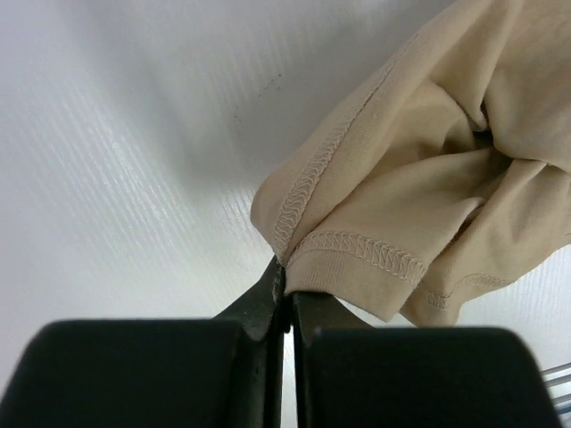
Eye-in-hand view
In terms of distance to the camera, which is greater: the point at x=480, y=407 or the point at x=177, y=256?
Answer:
The point at x=177, y=256
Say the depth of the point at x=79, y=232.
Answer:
175 millimetres
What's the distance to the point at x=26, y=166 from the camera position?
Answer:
156 millimetres
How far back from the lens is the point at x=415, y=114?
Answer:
156 millimetres
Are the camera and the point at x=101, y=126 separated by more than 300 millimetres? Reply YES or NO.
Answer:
NO
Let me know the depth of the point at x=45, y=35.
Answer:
134 millimetres
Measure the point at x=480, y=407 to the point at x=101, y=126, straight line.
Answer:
167 millimetres
